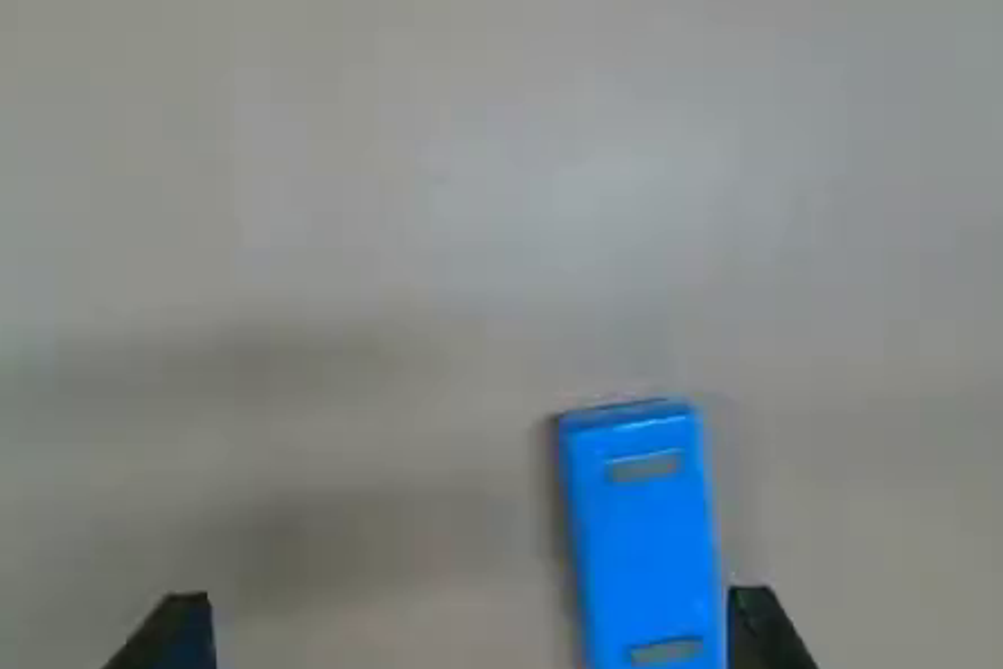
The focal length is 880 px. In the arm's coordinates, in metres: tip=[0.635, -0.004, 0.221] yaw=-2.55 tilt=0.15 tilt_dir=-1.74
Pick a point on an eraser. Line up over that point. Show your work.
Eraser: pixel (641, 543)
Going straight down, the gripper lands at: (455, 416)
Error right in the picture ≈ 0.071 m
Error up in the picture ≈ -0.047 m
Picture right, in the arm's axes = (cos(yaw), sin(yaw)) = (cos(-2.55), sin(-2.55)) = (-0.830, -0.558)
Picture up, in the arm's axes = (-sin(yaw), cos(yaw)) = (0.558, -0.830)
Move = error right × picture right + error up × picture up = 0.071 × (-0.830, -0.558) + (-0.047) × (0.558, -0.830) = (-0.085, -0.001) m
Goal = tip + move = (0.635, -0.004) + (-0.085, -0.001) = (0.550, -0.005) m
Distance to move = √((-0.085)² + (-0.001)²) = 0.085 m
Lined up already (within 0.02 m)? 0.085 ≥ 0.02, so no
